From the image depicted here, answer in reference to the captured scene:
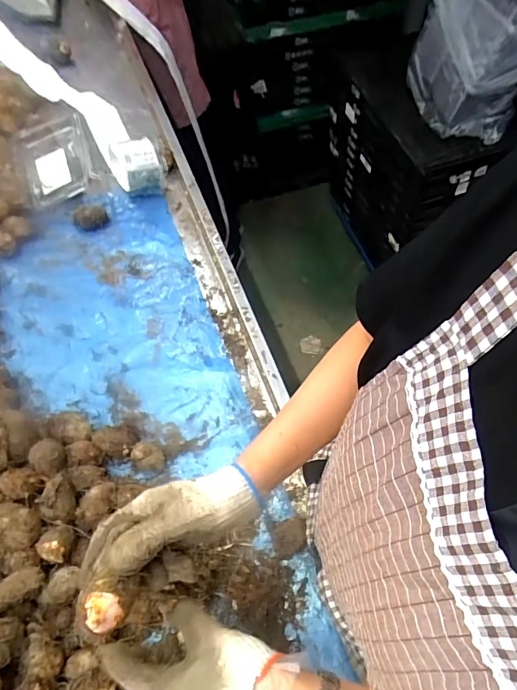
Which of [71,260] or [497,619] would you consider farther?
[71,260]

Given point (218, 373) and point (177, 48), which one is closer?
point (218, 373)

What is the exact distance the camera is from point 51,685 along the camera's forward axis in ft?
1.353

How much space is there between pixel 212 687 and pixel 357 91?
1343 mm

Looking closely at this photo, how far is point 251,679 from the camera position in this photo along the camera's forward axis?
28.8cm

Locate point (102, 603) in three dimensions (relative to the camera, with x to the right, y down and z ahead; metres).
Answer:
(-0.112, 0.189, 0.288)

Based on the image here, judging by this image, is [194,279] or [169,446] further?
[194,279]

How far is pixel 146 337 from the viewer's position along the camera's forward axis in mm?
718

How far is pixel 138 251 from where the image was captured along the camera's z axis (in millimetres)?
816

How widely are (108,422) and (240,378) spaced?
20.6 centimetres

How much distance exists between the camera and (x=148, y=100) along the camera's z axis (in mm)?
986

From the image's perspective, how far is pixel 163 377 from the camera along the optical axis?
2.220 feet

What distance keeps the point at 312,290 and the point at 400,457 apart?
1435mm

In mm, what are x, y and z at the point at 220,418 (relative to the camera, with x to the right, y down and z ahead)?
(-54, 117, 631)

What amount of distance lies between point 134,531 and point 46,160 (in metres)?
0.781

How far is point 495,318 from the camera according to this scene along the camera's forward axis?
217mm

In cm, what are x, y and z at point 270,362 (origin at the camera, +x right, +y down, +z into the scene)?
(2.2, 3.4, 65.0)

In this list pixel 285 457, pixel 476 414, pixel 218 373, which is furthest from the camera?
pixel 218 373

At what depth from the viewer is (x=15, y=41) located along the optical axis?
1089mm

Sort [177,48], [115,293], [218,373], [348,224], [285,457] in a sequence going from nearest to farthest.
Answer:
[285,457], [218,373], [115,293], [177,48], [348,224]

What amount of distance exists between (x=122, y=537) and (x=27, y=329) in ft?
1.736

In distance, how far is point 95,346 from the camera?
0.723 m

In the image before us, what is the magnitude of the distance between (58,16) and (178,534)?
3.981ft
